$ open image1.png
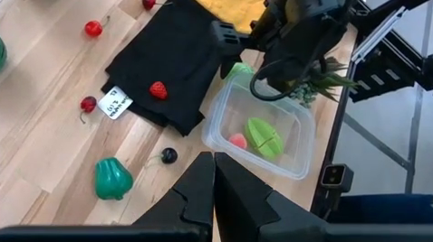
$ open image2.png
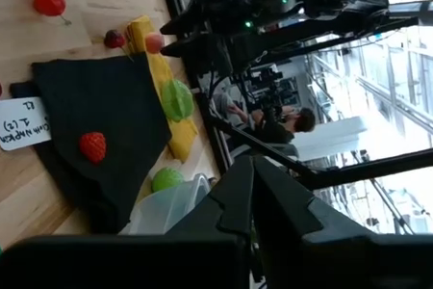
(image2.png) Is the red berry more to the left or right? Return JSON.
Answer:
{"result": "left"}
